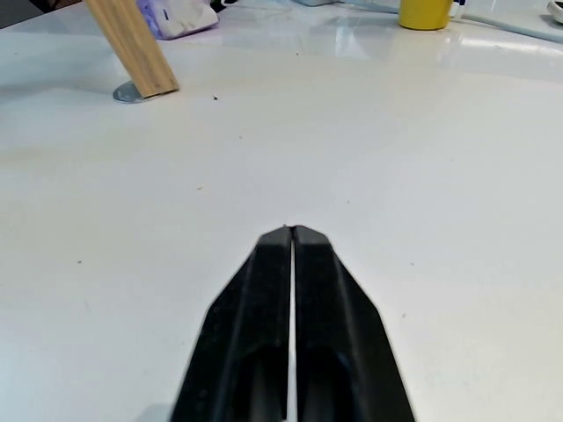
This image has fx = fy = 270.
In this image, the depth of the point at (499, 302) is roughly 11.8 cm.
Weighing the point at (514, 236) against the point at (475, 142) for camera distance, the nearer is the point at (514, 236).
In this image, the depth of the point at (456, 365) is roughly 10.4 cm.
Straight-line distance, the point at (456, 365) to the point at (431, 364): 0.9 cm.
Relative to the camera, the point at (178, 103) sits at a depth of 25.9 cm.
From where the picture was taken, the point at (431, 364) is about 10.5 cm away.
